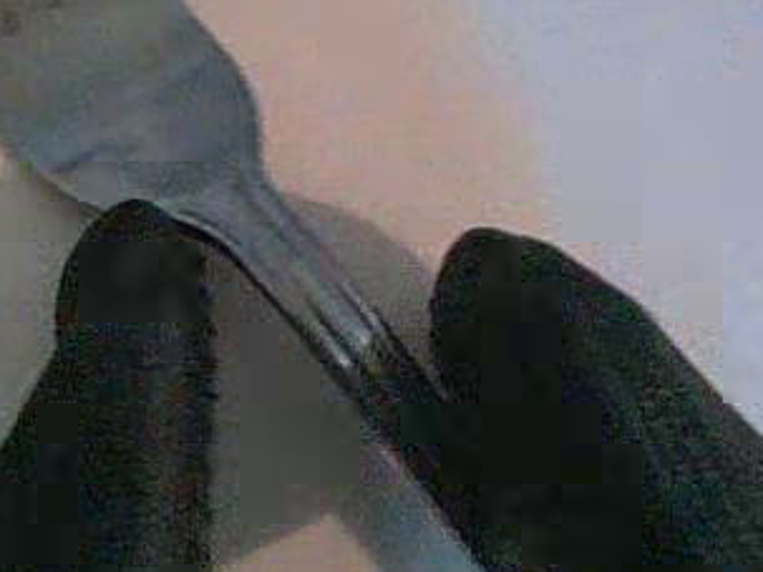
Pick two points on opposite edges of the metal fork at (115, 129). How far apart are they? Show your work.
True span ≈ 2.4 cm
Edge pixels: (44, 175), (229, 57)
Span in the image = √((229 - 44)² + (175 - 57)²) = 219 px
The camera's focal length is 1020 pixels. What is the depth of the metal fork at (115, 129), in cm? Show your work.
Distance = focal length × true span / span in the image = 1020 × 2.4 / 219 = 11.2 cm
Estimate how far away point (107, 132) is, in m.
0.110
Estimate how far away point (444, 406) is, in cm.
9.5
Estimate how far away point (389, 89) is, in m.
0.119
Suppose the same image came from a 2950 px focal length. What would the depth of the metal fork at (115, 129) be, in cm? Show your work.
Distance = focal length × true span / span in the image = 2950 × 2.4 / 219 = 32.3 cm
